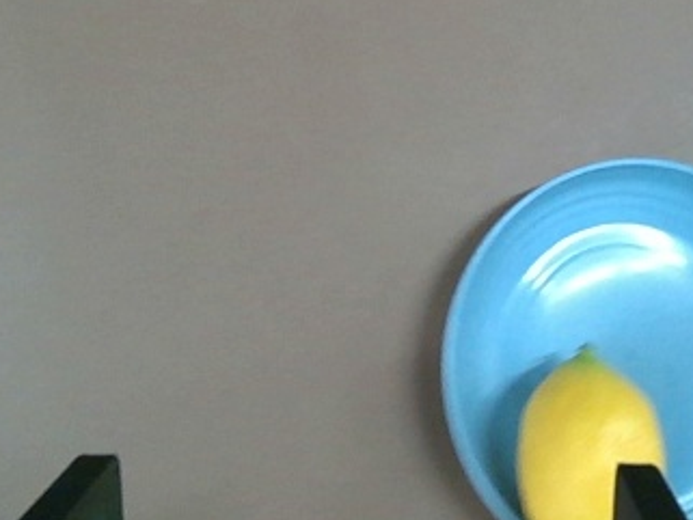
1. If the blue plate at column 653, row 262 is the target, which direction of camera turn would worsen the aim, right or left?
Left
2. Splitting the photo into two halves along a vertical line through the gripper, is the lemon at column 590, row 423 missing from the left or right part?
Left
